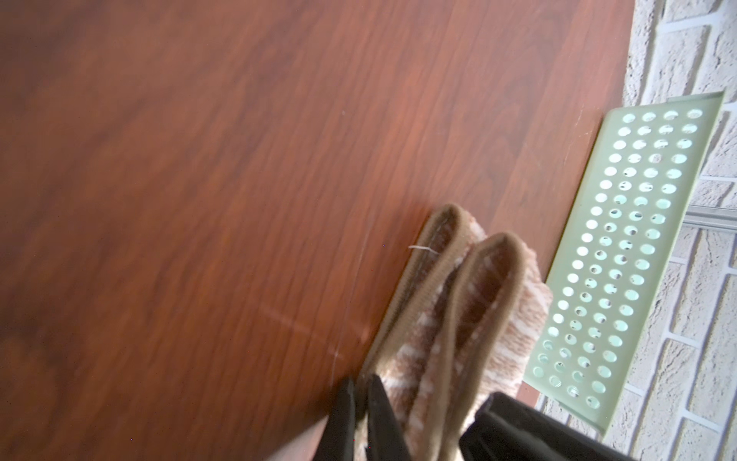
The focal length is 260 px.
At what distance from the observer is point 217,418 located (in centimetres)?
6.6

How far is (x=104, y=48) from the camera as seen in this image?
0.129ft

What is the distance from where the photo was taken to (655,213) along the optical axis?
0.24 metres

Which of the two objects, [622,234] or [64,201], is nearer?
[64,201]

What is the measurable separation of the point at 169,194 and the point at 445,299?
0.309 ft

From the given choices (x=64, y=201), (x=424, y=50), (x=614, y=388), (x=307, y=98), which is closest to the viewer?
(x=64, y=201)

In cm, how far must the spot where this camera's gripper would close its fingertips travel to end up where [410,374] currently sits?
1.9

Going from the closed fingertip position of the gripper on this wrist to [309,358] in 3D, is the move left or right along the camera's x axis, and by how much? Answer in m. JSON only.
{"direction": "left", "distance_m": 0.017}

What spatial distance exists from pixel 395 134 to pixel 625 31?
0.36 meters

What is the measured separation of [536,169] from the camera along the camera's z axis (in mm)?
185

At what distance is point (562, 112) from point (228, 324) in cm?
25.0

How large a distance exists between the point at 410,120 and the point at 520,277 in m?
0.07

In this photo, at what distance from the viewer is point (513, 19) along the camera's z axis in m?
0.12

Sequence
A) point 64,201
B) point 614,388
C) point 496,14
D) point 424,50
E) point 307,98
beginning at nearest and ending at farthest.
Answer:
point 64,201
point 307,98
point 424,50
point 496,14
point 614,388

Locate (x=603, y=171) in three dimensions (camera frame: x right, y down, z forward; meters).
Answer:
(0.258, -0.064, 0.277)

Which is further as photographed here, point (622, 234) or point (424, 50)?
point (622, 234)

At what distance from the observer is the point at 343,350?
9.2 cm

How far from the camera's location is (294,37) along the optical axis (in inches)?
2.24

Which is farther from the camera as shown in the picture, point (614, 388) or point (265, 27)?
point (614, 388)

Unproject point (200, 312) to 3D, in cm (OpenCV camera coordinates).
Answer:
(-3.6, 1.6, 5.7)

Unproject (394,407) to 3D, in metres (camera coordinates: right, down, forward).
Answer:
(0.009, 0.047, 0.075)

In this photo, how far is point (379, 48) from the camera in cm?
7.2

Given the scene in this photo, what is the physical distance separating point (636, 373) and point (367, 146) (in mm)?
760

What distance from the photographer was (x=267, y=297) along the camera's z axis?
6.7cm

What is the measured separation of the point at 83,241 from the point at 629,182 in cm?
38.7

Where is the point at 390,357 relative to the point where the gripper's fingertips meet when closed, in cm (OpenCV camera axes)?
(1.0, -0.8, 0.0)

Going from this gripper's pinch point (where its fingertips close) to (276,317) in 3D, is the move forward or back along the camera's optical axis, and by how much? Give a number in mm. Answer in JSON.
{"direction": "back", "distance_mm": 25}
